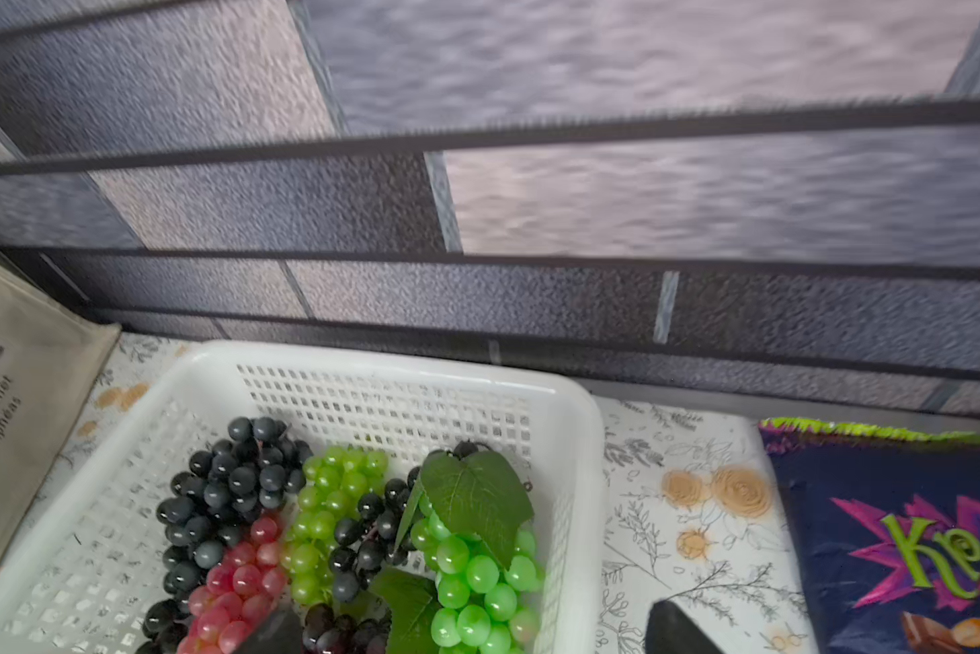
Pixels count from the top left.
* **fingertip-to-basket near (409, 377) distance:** 0.237 m
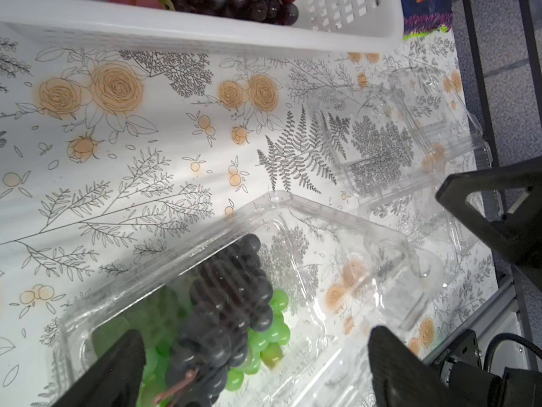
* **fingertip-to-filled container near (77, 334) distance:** 0.178 m
